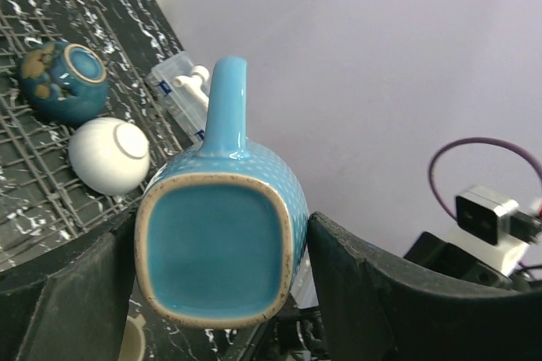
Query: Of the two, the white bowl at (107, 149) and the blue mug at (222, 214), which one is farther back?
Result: the white bowl
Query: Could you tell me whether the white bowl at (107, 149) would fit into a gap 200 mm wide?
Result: yes
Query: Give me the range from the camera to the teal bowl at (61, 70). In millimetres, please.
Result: 431 mm
